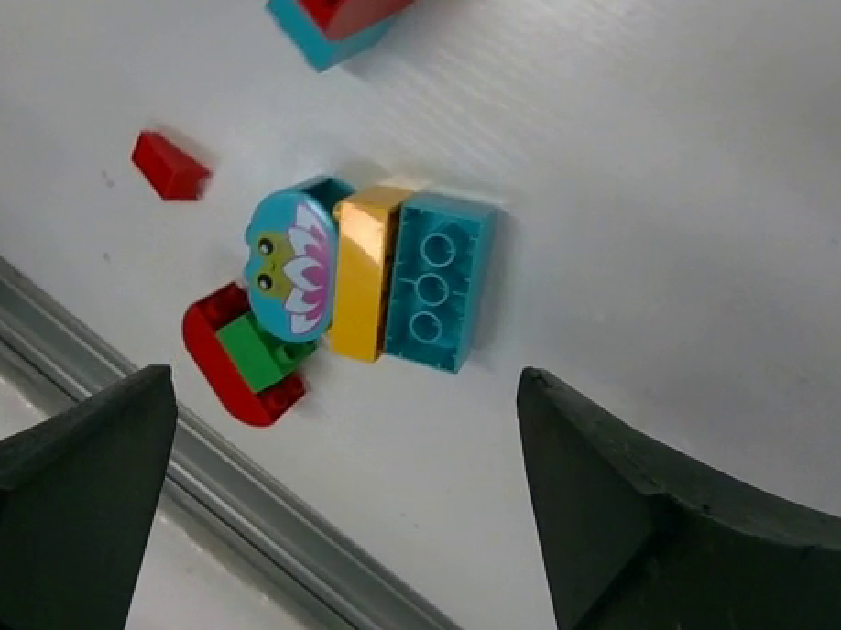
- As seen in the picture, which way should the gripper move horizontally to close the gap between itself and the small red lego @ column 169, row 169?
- Left
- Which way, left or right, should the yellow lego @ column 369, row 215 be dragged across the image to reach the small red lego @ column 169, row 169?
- Left
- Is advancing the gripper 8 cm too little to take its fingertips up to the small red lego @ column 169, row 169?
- Yes
